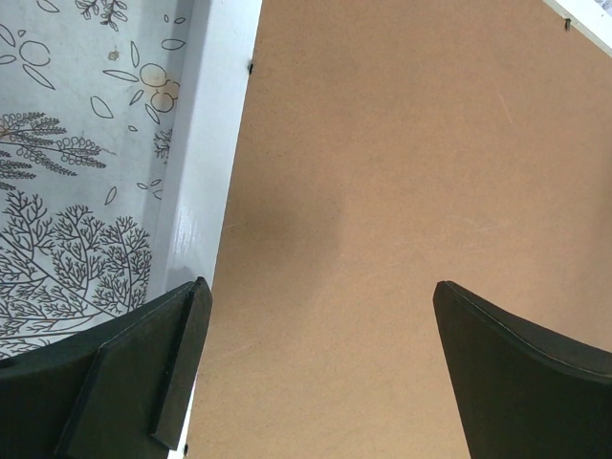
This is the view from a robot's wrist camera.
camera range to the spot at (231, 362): 17.7 cm
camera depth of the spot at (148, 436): 10.1 cm
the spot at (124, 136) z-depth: 15.7 cm
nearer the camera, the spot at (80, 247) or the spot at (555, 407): the spot at (555, 407)
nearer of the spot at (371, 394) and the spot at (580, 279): the spot at (371, 394)
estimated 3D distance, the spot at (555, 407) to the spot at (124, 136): 15.6 cm
